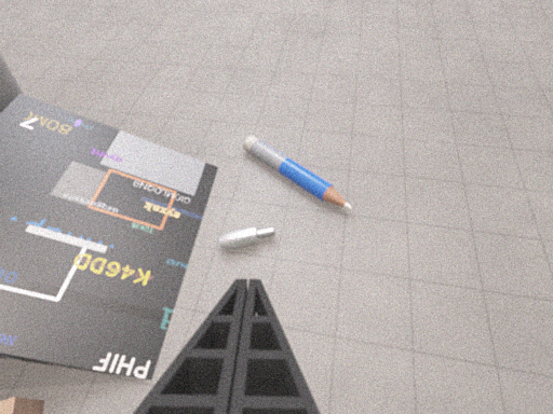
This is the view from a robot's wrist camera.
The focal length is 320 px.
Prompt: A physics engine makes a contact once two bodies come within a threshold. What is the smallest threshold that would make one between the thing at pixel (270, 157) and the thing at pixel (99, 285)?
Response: 0.9 inches

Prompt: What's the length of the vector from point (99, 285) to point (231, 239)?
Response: 2.7 inches

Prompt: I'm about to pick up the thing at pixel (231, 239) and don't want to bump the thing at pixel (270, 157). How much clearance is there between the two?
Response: 1.4 inches

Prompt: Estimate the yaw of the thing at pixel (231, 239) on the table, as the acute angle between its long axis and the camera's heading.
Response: 82 deg

